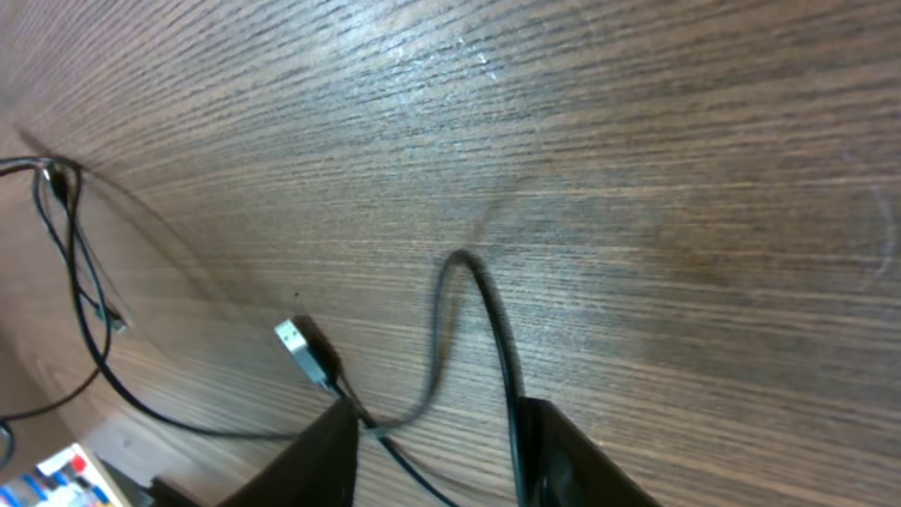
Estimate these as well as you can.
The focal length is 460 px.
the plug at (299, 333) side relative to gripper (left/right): left
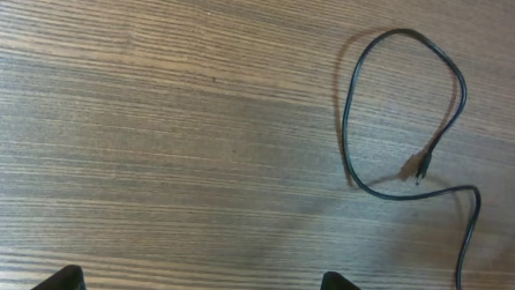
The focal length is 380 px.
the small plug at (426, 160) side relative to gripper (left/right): right
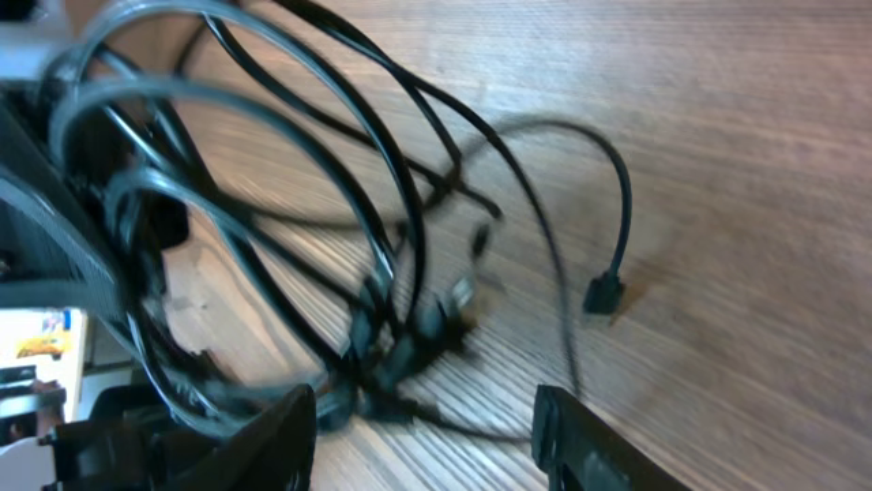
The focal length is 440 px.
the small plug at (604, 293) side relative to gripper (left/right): right
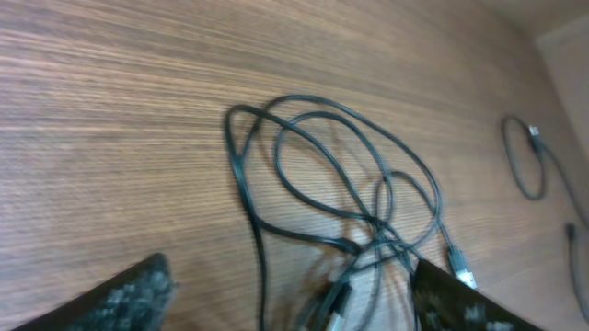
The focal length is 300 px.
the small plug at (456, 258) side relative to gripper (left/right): right
